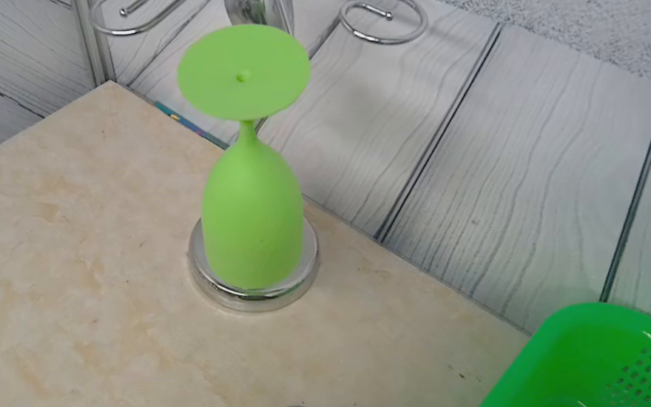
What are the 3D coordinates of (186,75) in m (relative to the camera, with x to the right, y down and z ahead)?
(-0.080, -0.067, 0.279)

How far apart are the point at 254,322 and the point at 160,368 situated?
0.335ft

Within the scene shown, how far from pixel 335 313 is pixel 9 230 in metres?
0.383

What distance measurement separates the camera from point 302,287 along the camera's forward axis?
0.511 metres

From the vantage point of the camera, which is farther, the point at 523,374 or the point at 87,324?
the point at 87,324

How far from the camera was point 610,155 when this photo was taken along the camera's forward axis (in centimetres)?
43.7

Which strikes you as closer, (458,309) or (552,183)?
(552,183)

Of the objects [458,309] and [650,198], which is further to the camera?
[458,309]

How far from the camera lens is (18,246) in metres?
0.510

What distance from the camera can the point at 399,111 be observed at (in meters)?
0.508

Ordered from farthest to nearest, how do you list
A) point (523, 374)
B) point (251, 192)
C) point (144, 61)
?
point (144, 61)
point (523, 374)
point (251, 192)

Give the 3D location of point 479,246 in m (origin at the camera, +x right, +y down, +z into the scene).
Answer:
(0.148, 0.043, 0.527)

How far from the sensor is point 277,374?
0.458m

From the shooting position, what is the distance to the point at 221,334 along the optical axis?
0.477 meters

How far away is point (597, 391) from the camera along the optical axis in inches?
18.32

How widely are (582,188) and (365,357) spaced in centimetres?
22.8

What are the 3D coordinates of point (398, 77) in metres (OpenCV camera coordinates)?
(0.063, -0.108, 0.494)

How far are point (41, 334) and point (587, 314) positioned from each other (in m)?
0.493

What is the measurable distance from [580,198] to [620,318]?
0.311 feet

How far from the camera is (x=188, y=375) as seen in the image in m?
0.445

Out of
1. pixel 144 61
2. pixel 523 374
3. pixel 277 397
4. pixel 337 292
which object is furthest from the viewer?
pixel 144 61

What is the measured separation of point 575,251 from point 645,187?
0.238 ft

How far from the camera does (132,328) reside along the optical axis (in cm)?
46.6
